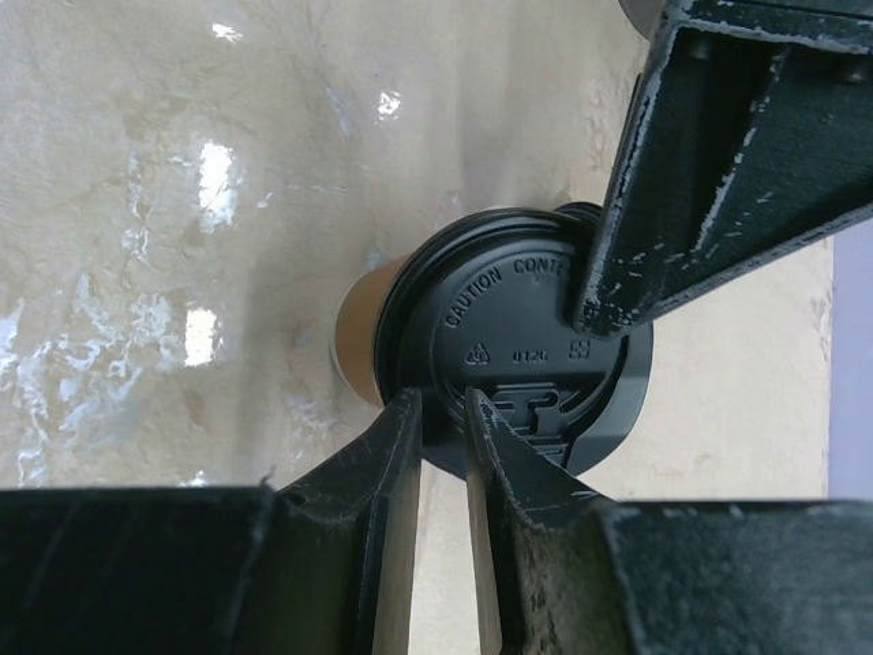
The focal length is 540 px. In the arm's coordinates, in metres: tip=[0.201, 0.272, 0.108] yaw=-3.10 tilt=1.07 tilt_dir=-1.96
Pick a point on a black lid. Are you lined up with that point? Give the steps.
Black lid: pixel (474, 314)
Where the gripper would land if lowered vertically: (432, 399)
Error right in the image ≈ 0.009 m
Error up in the image ≈ 0.025 m
Image right, in the arm's axes = (cos(yaw), sin(yaw)) = (cos(-3.10), sin(-3.10)) = (-0.999, -0.042)
Image up, in the arm's axes = (-sin(yaw), cos(yaw)) = (0.042, -0.999)
Move = error right · image right + error up · image up = 0.009 · (-0.999, -0.042) + 0.025 · (0.042, -0.999) = (-0.008, -0.025) m
New position = tip + move = (0.201, 0.272) + (-0.008, -0.025) = (0.193, 0.247) m
Length of the move = √((-0.008)² + (-0.025)²) = 0.026 m
Lined up (within 0.02 m)? 0.026 ≥ 0.02, so no
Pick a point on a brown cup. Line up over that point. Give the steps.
Brown cup: pixel (362, 306)
Where the gripper would land if lowered vertically: (432, 399)
Error right in the image ≈ 0.013 m (as if seen from straight overhead; perspective puts the point's pixel left of the landing spot)
Error up in the image ≈ 0.033 m
Image right, in the arm's axes = (cos(yaw), sin(yaw)) = (cos(-3.10), sin(-3.10)) = (-0.999, -0.042)
Image up, in the arm's axes = (-sin(yaw), cos(yaw)) = (0.042, -0.999)
Move = error right · image right + error up · image up = 0.013 · (-0.999, -0.042) + 0.033 · (0.042, -0.999) = (-0.012, -0.034) m
New position = tip + move = (0.201, 0.272) + (-0.012, -0.034) = (0.189, 0.238) m
Length of the move = √((-0.012)² + (-0.034)²) = 0.036 m
Lined up before the move (within 0.02 m)? 0.036 ≥ 0.02, so no
